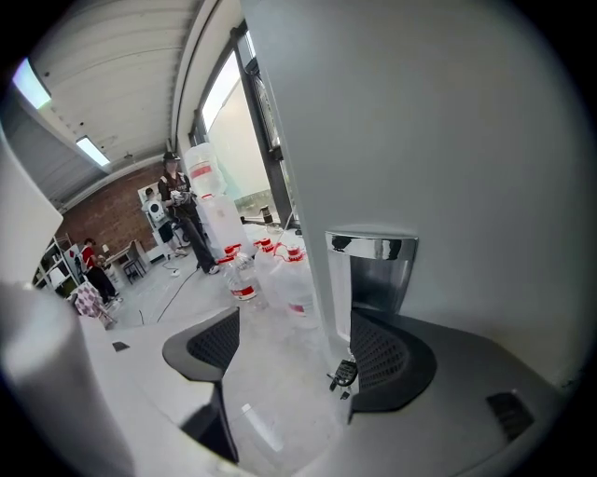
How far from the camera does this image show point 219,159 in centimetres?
179.4

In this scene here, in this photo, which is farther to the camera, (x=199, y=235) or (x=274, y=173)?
(x=199, y=235)

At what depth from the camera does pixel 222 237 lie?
1115mm

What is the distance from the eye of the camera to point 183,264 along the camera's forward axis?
6.920ft

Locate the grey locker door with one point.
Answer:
(449,140)

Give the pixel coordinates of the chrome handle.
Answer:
(372, 271)

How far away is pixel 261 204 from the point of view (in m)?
1.581

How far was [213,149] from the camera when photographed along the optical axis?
3.285 ft

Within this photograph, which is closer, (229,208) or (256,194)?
(229,208)

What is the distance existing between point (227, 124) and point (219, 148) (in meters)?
0.452

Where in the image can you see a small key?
(343, 374)

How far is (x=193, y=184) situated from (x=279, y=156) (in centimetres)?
77.3

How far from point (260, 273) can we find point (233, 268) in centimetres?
18.2

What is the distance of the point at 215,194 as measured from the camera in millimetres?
1090

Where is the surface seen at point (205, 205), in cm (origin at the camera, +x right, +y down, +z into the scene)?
(-73.4, -27.0, 99.6)

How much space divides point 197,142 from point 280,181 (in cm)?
266.5

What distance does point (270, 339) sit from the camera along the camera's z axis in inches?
29.16

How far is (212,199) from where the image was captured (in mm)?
1033

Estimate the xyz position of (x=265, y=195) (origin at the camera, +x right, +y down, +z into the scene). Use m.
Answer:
(-0.342, -0.467, 1.439)

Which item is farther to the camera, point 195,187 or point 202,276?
point 202,276
